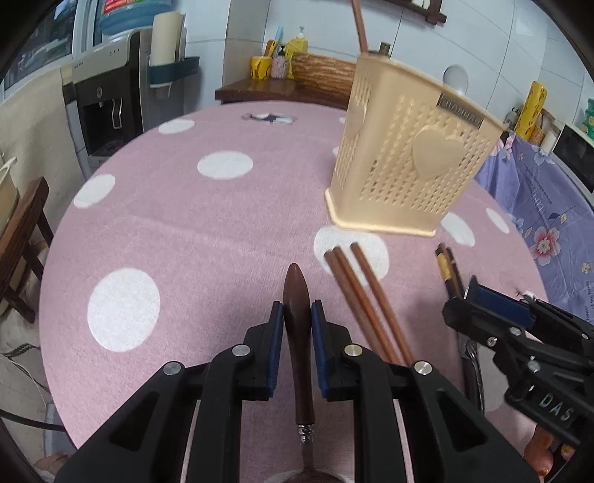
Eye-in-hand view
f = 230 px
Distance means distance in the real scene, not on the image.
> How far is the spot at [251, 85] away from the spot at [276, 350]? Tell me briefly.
~82.5 cm
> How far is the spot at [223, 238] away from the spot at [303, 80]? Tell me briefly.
~68.3 cm
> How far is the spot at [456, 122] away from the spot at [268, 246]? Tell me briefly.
~18.5 cm
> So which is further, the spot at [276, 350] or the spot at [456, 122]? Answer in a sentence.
My answer is the spot at [456, 122].
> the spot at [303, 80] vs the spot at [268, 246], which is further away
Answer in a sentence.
I think the spot at [303, 80].
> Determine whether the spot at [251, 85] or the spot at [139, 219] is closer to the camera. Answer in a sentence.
It looks like the spot at [139, 219] is nearer.
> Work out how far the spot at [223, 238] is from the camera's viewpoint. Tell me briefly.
Somewhere near 18.2 cm.
